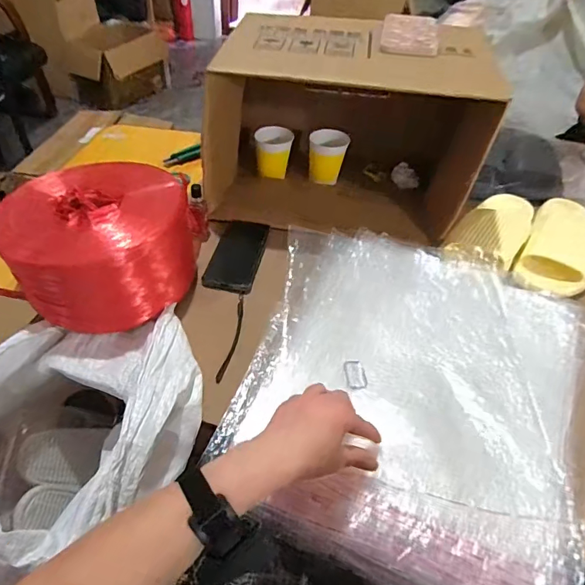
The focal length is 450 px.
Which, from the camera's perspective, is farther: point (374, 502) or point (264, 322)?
point (264, 322)

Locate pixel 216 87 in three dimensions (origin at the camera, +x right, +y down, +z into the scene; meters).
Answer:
(-0.117, -0.297, 0.682)

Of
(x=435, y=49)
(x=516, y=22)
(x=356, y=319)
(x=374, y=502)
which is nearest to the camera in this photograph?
(x=374, y=502)

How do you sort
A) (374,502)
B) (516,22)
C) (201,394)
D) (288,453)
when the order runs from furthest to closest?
(516,22) → (201,394) → (374,502) → (288,453)

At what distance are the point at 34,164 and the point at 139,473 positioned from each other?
4.001 ft

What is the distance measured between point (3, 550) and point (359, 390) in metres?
0.409

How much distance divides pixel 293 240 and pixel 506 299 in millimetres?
297

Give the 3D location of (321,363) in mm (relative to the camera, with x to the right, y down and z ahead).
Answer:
(33, 92, 562)

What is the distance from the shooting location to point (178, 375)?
0.519 m

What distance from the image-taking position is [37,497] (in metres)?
0.557

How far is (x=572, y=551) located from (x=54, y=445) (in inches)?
25.86

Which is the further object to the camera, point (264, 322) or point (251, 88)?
point (251, 88)

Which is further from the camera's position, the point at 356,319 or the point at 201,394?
the point at 356,319

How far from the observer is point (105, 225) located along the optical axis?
1.879 ft

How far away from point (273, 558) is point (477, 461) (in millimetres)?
254

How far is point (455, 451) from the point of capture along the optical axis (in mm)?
492

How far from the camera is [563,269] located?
29.62 inches

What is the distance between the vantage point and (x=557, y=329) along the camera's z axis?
2.061 ft

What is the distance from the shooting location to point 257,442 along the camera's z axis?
38.8 centimetres

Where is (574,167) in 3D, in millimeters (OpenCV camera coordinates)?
(559, -243, 1020)

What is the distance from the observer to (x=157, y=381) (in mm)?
514

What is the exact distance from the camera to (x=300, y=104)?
0.935m

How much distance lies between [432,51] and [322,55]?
6.32 inches
